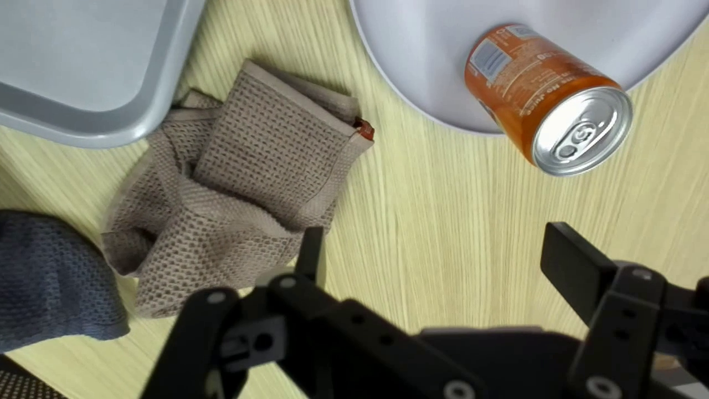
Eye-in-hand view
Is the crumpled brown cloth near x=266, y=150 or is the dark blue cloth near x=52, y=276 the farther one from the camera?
the dark blue cloth
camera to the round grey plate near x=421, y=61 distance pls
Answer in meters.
0.279 meters
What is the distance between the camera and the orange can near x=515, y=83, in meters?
0.228 meters
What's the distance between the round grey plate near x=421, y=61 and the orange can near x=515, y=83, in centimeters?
7.4 centimeters
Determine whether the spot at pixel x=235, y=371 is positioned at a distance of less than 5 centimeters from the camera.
nope
